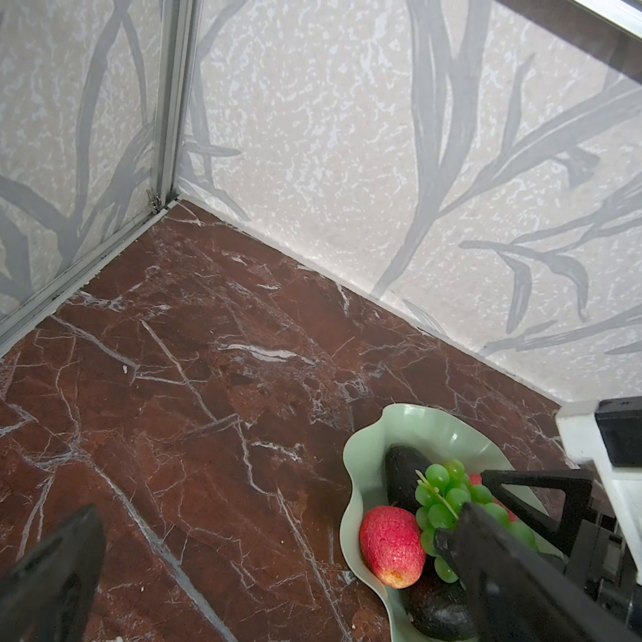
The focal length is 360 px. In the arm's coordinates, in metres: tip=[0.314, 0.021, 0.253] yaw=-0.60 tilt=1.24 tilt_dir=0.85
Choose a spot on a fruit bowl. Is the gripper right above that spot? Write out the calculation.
Fruit bowl: pixel (428, 429)
Where the gripper would land: (161, 626)
Offset right in the picture ≈ 0.244 m
Offset up in the picture ≈ 0.157 m
Picture right, in the arm's axes = (cos(yaw), sin(yaw)) = (cos(-0.60), sin(-0.60)) = (0.825, -0.565)
Picture up, in the arm's axes = (-sin(yaw), cos(yaw)) = (0.565, 0.825)
Move = offset right × picture right + offset up × picture up = 0.244 × (0.825, -0.565) + 0.157 × (0.565, 0.825) = (0.290, -0.008) m
New position = tip + move = (0.314, 0.021) + (0.290, -0.008) = (0.604, 0.013) m
Distance to move = √(0.290² + (-0.008)²) = 0.290 m
Lined up (within 0.02 m)? 0.290 ≥ 0.02, so no
